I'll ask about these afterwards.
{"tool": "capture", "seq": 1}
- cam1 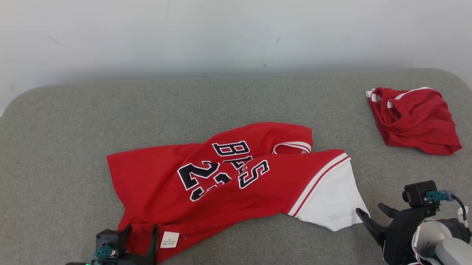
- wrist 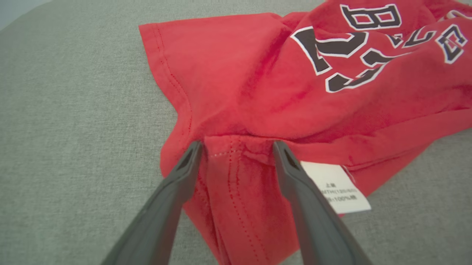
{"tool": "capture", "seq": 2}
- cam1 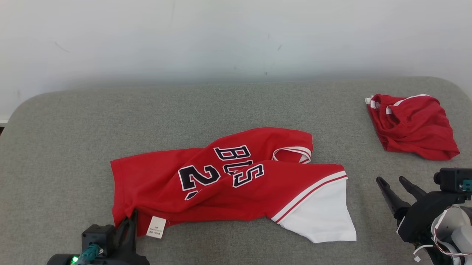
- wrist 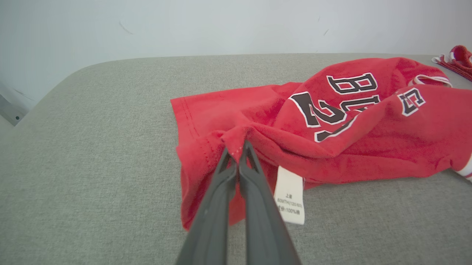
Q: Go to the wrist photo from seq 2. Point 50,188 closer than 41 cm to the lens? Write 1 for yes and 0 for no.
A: 1
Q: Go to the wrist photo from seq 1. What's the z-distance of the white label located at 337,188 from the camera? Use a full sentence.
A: In camera coordinates, the white label located at 337,188 has a depth of 9.2 cm.
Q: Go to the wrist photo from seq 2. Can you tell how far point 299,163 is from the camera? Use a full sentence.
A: Point 299,163 lies at roughly 13.3 cm from the camera.
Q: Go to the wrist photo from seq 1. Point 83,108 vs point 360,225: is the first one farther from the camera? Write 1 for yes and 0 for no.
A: 1
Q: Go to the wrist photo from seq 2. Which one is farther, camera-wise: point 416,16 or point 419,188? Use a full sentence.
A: Comparing how far point 416,16 and point 419,188 are from the camera, the farther is point 416,16.
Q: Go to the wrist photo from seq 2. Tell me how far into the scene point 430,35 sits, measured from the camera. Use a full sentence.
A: Looking through the camera, point 430,35 is about 53.0 cm away.
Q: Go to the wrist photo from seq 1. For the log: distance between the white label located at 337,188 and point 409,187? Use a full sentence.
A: The white label located at 337,188 and point 409,187 are 7.2 cm apart.
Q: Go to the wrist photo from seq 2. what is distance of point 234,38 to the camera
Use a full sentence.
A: Point 234,38 has a depth from the camera of 50.7 cm.
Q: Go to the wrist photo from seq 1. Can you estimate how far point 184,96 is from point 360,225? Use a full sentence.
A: The distance separating point 360,225 and point 184,96 is roughly 14.4 cm.
